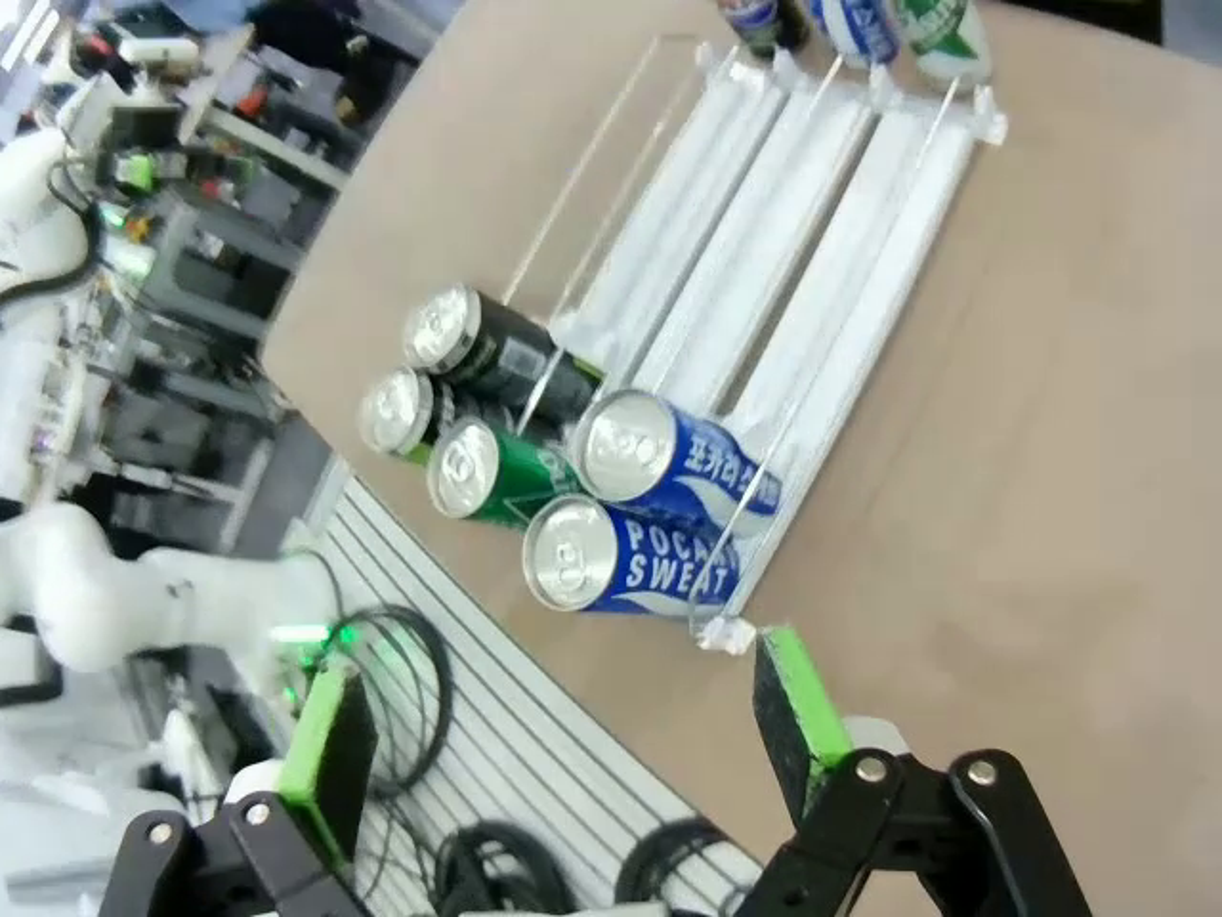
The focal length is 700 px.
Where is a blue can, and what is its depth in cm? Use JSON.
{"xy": [592, 554], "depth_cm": 29.7}
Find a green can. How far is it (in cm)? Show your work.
Position in the image: (489, 476)
Endpoints: (487, 520), (517, 438)
Span in the image = √((517 - 487)² + (520 - 438)²) = 87 px
Real span ≈ 4.5 cm
Distance = focal length × real span / span in the image = 700 × 4.5 / 87 = 36.2 cm
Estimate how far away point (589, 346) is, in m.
0.47
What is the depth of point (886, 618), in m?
0.35
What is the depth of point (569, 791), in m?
0.61
